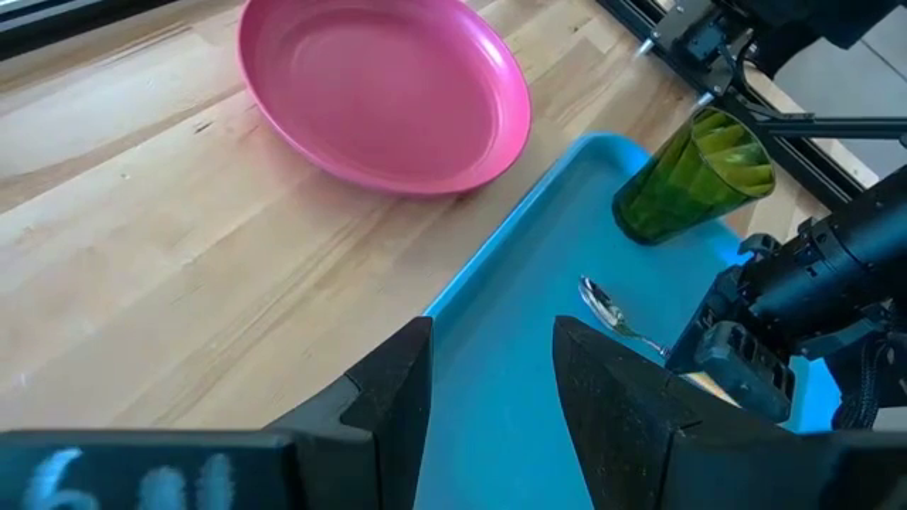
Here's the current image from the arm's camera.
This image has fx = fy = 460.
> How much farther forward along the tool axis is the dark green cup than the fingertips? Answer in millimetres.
~269 mm
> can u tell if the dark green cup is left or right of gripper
right
